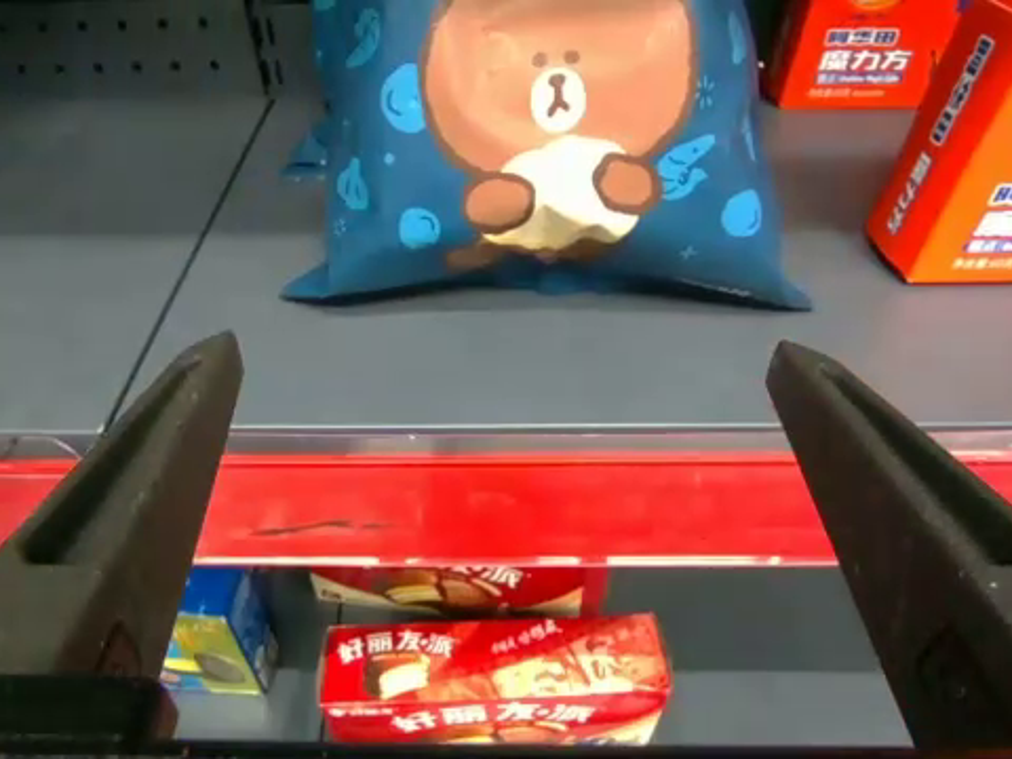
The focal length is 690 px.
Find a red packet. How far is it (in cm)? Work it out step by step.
Position in the image: (496, 665)
Endpoints: (323, 678), (669, 678)
Size in the image = 669 - 323 = 346 px
Physical size ~ 24.1 cm
Depth = focal length * physical size / size in the image = 690 * 24.1 / 346 = 48.1 cm
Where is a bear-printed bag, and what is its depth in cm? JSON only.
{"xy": [551, 146], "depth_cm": 22.6}
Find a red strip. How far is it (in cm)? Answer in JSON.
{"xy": [507, 507], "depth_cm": 23.3}
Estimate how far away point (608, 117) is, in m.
0.223
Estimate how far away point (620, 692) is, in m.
0.475
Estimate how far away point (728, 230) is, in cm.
24.3
